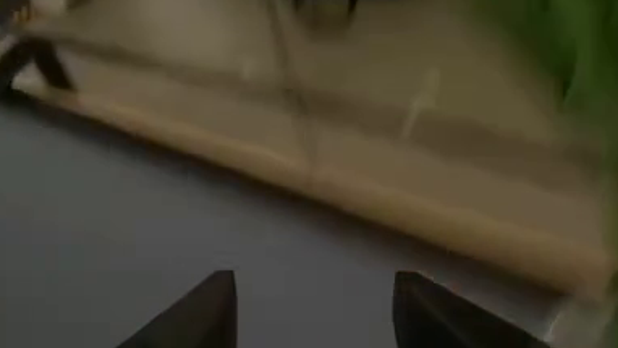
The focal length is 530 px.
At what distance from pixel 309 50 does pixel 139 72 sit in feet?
2.43

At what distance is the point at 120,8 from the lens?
2.75 m

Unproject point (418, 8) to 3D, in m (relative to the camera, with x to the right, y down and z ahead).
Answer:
(0.464, -0.708, 2.350)

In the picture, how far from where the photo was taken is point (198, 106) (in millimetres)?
2039

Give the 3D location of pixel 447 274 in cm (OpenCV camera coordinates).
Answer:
(9.5, 7.0, 37.0)

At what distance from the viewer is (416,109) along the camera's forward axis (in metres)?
1.86

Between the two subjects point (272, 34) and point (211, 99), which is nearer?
point (211, 99)

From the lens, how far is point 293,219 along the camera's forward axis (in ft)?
1.39

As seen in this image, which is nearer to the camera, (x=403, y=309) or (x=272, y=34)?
(x=403, y=309)

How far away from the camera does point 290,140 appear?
5.994 ft

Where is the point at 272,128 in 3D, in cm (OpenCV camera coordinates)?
(-13.3, -15.9, 188.2)

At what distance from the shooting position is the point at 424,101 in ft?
6.18

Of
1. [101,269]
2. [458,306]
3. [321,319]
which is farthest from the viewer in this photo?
[101,269]

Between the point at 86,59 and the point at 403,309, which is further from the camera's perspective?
the point at 86,59

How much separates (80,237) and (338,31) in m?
2.01

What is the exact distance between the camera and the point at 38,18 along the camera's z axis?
2795 mm

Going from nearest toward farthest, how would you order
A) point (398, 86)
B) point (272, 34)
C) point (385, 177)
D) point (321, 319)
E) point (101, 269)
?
point (321, 319)
point (101, 269)
point (385, 177)
point (398, 86)
point (272, 34)

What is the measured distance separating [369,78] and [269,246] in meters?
1.69

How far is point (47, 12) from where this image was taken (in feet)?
9.30

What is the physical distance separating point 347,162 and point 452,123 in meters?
0.38

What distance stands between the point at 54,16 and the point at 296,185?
2.85 metres

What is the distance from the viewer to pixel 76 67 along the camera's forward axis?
2.38m

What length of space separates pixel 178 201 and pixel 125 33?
2348 millimetres
